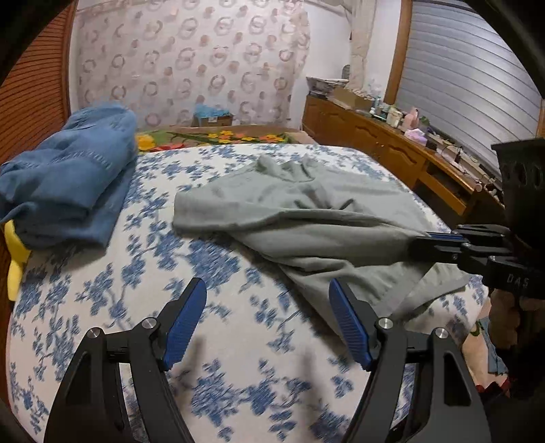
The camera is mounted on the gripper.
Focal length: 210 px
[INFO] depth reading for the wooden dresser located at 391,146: 1.20 m.
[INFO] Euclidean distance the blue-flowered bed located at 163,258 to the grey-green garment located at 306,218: 0.13 m.
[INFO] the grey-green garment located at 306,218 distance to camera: 0.18 m.
